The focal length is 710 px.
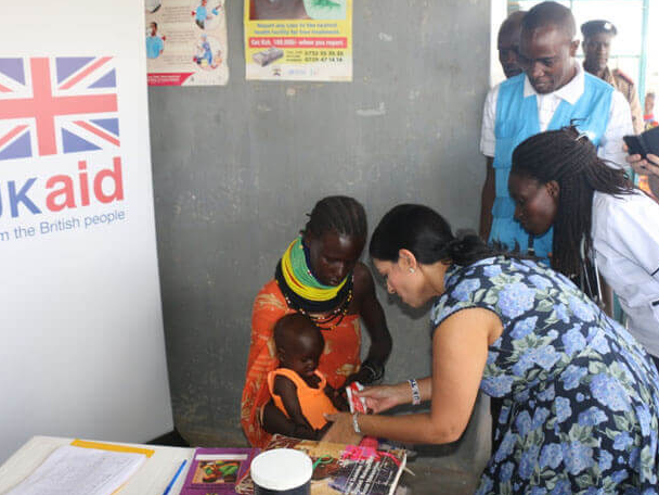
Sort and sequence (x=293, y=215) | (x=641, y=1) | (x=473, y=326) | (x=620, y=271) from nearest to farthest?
(x=473, y=326) → (x=620, y=271) → (x=293, y=215) → (x=641, y=1)

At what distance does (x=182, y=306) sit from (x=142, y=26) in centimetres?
131

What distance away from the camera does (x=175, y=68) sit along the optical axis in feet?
10.6

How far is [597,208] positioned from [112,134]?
187 centimetres

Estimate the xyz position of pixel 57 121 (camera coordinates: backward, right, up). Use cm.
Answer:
(-266, -100, 46)

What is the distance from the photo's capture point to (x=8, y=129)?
2.51 meters

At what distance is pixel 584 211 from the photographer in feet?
6.98

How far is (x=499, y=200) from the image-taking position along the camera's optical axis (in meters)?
2.68

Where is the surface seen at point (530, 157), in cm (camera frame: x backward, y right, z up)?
(-212, 61, 27)

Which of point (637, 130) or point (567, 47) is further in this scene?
point (637, 130)

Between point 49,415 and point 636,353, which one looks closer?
point 636,353

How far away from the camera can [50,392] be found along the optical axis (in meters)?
2.79

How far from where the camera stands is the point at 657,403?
1.79 metres

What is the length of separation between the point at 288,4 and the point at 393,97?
58cm

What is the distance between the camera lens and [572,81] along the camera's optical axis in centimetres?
251

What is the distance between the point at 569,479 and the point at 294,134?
188cm

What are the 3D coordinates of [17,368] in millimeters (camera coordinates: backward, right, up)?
(-2661, -1138, -442)

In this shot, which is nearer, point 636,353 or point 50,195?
point 636,353

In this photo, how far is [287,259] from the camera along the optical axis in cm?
245

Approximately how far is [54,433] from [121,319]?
511 mm

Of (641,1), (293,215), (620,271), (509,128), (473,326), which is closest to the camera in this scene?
(473,326)

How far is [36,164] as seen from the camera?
2614 mm

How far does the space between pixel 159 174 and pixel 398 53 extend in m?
1.27
